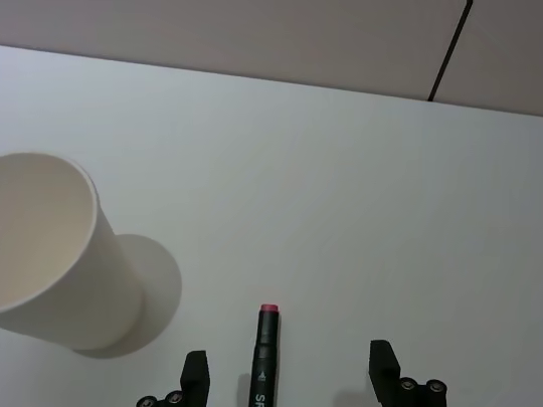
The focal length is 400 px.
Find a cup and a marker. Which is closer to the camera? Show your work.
Cup: at (30, 191), depth ≈ 21.6 cm
Marker: at (264, 359), depth ≈ 25.2 cm
Compare the depths: 21.6 < 25.2
Answer: cup
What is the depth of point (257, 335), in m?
0.26
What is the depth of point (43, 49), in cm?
40.7
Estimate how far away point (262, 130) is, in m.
0.36
